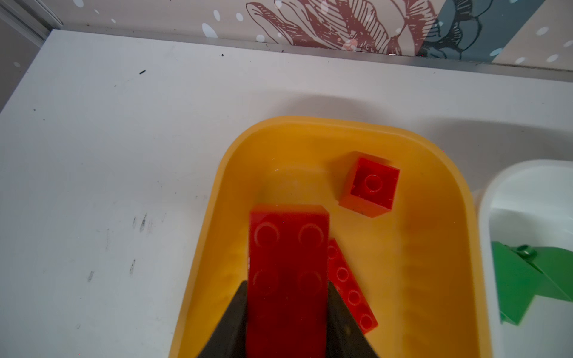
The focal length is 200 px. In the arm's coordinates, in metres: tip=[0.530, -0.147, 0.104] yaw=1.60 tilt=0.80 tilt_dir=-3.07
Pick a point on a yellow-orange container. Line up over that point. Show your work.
Yellow-orange container: at (412, 256)
Where the gripper would land: (283, 290)
Error right in the image ≈ 0.099 m
Error up in the image ≈ 0.011 m
Image right, in the arm's axes = (cos(yaw), sin(yaw)) = (cos(1.60), sin(1.60)) = (-0.029, 1.000)
Image up, in the arm's axes = (-sin(yaw), cos(yaw)) = (-1.000, -0.029)
Move = error right × image right + error up × image up = 0.099 × (-0.029, 1.000) + 0.011 × (-1.000, -0.029) = (-0.014, 0.099) m
Goal = tip + move = (0.530, -0.147) + (-0.014, 0.099) = (0.516, -0.048) m
Length of the move = √((-0.014)² + 0.099²) = 0.100 m
Already lined up (within 0.02 m)? 0.100 ≥ 0.02, so no
